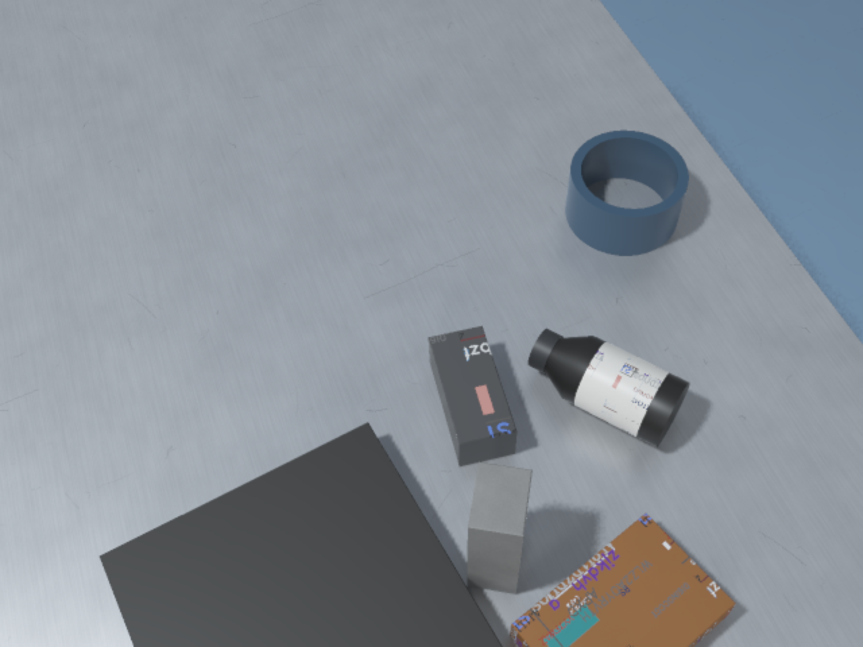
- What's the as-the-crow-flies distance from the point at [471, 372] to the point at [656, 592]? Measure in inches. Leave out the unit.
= 7.5
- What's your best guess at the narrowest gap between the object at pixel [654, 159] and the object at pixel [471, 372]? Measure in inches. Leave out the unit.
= 5.3
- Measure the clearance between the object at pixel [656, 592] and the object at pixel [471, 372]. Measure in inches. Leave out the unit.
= 3.7
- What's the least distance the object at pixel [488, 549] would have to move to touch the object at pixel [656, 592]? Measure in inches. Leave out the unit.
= 0.7
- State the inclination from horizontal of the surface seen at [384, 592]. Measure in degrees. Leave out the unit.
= 0
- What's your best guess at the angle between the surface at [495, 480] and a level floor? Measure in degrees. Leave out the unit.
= 0
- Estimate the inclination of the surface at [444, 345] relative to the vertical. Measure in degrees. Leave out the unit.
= 90
